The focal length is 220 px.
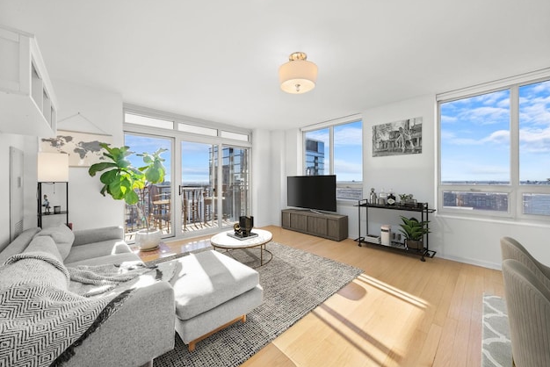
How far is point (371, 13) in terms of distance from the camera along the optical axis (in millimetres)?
1764

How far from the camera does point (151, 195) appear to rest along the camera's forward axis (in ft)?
14.1

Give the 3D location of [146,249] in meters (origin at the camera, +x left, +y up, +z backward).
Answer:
(2.16, -1.11, -3.60)

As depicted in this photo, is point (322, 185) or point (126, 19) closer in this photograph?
point (126, 19)

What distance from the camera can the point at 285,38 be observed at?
204 cm

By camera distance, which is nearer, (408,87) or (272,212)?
(408,87)

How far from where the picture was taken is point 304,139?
558 cm

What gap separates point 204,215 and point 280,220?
6.44ft

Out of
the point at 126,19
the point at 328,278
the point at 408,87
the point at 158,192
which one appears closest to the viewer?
the point at 126,19

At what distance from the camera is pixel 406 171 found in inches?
146

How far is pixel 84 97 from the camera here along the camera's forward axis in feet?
10.2

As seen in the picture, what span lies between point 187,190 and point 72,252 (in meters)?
2.38

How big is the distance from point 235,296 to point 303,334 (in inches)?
25.1

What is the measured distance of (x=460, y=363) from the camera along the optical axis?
1468 mm

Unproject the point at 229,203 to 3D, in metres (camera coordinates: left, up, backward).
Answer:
(1.12, -0.49, -5.33)

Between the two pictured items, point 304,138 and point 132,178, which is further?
point 304,138

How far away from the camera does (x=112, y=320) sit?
38.8 inches

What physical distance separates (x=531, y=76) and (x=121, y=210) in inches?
238

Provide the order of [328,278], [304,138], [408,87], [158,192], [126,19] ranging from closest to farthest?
[126,19] → [328,278] → [408,87] → [158,192] → [304,138]

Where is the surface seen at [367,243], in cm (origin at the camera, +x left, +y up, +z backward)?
(-169, -110, -393)

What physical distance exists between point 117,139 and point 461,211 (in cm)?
552

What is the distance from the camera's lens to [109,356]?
0.98 m

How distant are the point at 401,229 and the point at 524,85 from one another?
2.55 m
